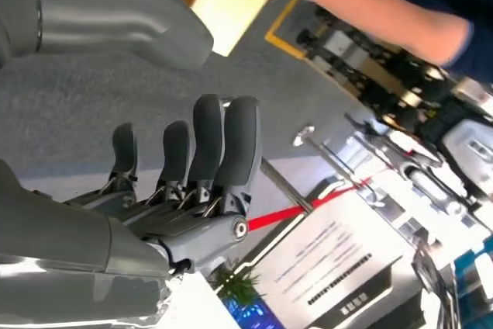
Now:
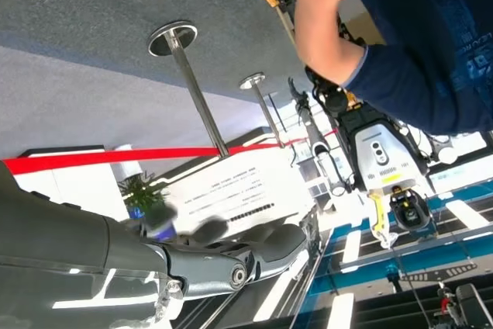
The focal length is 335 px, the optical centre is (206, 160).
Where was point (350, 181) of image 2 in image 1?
[461, 194]
